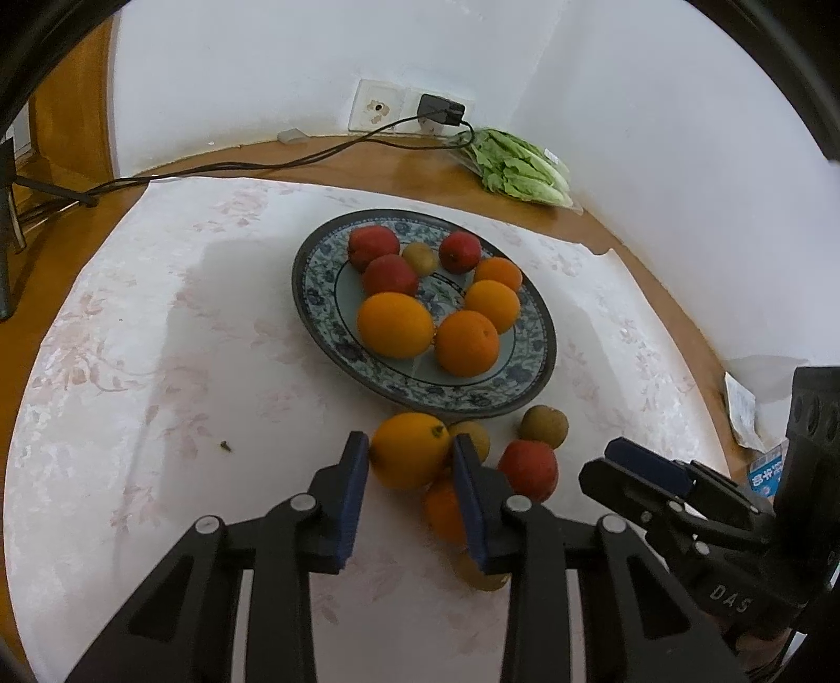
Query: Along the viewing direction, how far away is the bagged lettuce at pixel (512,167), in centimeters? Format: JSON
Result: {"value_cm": 39}
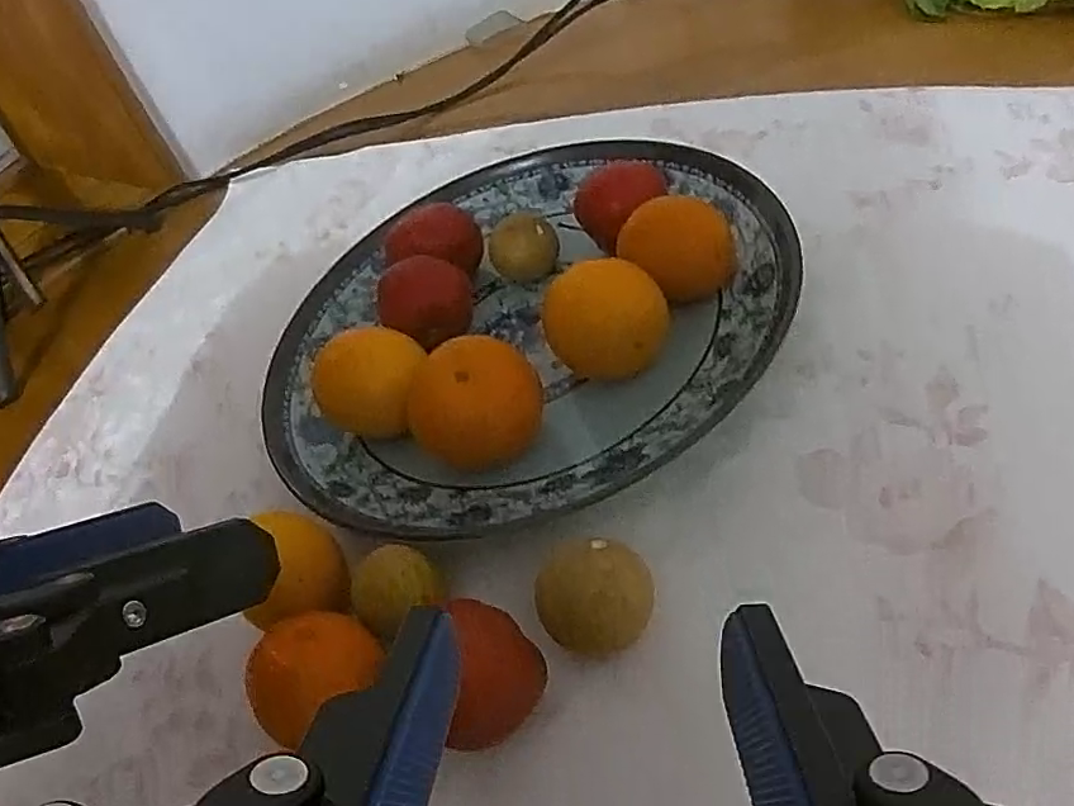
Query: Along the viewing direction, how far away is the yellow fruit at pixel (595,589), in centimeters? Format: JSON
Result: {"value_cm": 16}
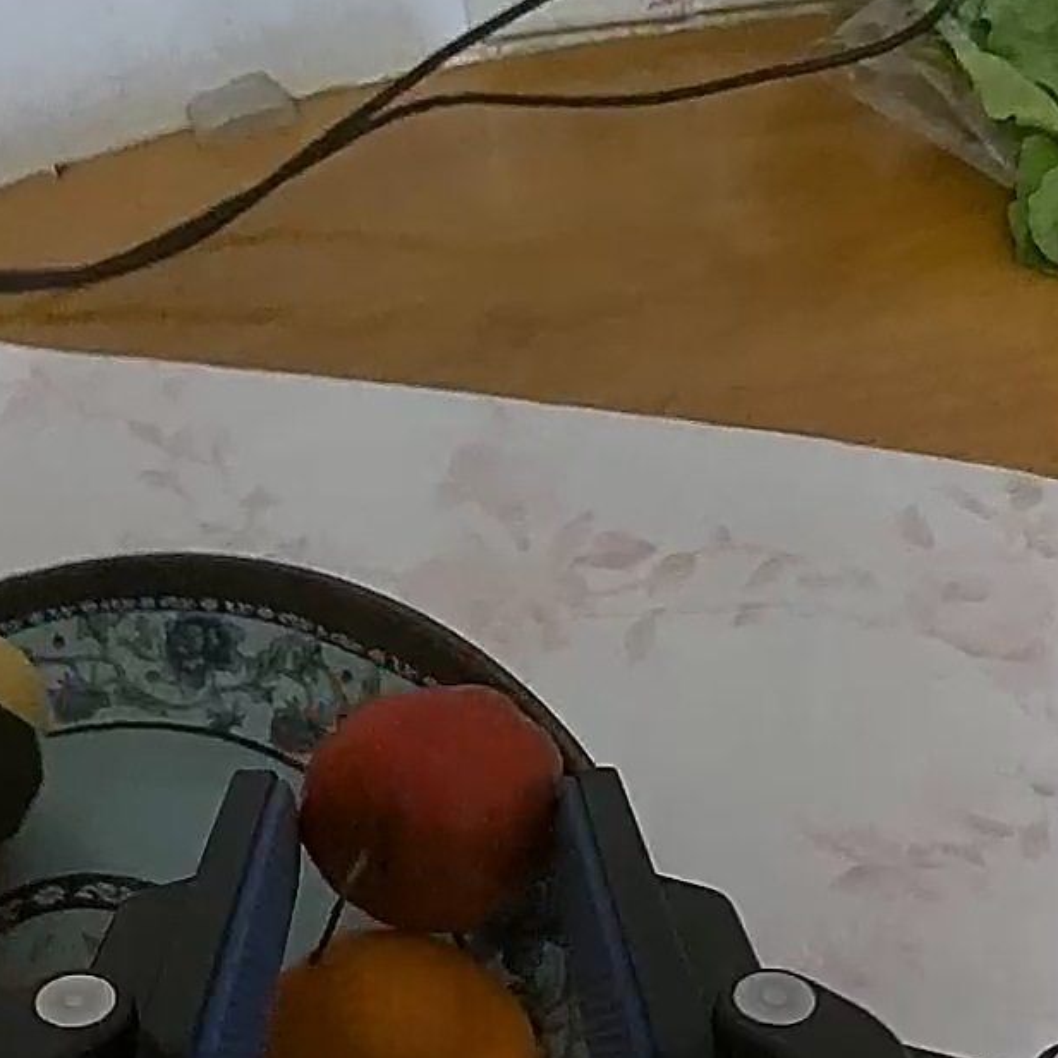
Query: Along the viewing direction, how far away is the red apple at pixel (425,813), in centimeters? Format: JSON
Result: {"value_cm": 11}
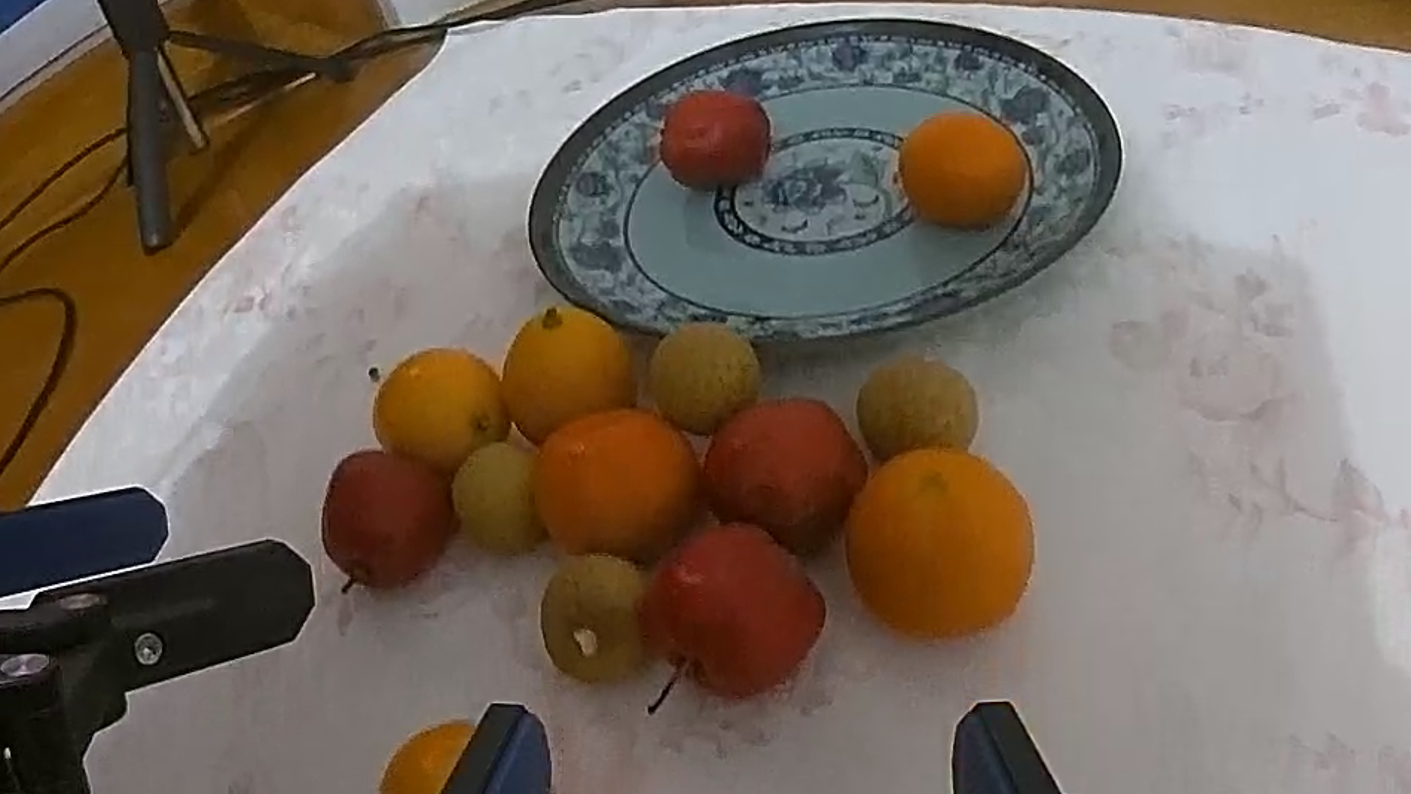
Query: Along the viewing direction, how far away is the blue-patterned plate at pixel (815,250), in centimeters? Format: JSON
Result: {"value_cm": 25}
